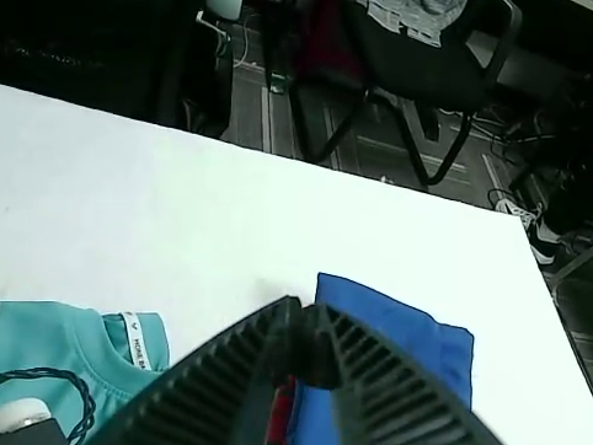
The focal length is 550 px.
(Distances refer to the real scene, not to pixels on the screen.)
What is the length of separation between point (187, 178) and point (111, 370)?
0.716 ft

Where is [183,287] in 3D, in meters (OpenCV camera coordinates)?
(-0.093, 0.054, 0.472)

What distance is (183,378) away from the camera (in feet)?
0.335

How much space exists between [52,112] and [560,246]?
174.5 cm

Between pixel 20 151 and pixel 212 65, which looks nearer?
pixel 20 151

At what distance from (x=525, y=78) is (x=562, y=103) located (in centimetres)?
23.7

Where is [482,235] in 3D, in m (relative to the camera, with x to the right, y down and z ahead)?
(0.224, 0.015, 0.650)

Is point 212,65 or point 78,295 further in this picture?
point 212,65

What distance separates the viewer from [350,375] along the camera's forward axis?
0.337ft

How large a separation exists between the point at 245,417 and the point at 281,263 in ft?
1.397

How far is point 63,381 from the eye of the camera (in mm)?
378

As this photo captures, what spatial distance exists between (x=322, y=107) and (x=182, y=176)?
1.444m

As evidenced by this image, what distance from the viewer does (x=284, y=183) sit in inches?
23.45

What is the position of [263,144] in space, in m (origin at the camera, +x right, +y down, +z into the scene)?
(-0.099, -0.239, 1.716)

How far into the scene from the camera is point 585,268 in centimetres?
202.2

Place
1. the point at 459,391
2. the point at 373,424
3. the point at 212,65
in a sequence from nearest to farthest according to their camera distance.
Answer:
the point at 373,424 → the point at 459,391 → the point at 212,65

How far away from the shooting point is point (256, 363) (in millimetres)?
108

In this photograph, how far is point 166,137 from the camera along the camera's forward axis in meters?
0.581

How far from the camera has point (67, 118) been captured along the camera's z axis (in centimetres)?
55.3

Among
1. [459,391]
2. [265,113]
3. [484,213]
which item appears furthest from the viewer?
[265,113]

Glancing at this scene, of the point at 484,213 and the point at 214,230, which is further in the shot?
the point at 484,213

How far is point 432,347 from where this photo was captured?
44.0 centimetres

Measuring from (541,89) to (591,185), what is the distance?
86.5cm
